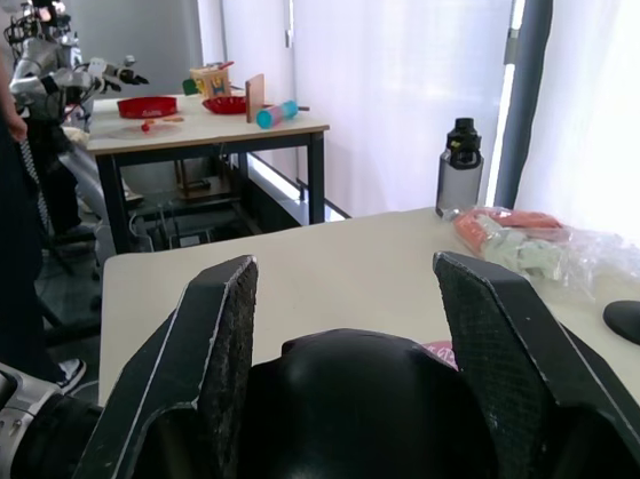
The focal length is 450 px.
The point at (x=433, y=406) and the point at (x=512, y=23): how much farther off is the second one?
87 centimeters.

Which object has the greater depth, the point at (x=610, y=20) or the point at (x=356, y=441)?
The point at (x=610, y=20).

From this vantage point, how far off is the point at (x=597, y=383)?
6 centimeters.

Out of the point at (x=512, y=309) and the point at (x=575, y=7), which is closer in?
The point at (x=512, y=309).

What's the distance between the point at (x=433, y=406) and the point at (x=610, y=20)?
95 centimeters.

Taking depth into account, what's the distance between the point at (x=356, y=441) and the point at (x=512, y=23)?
107 centimeters.

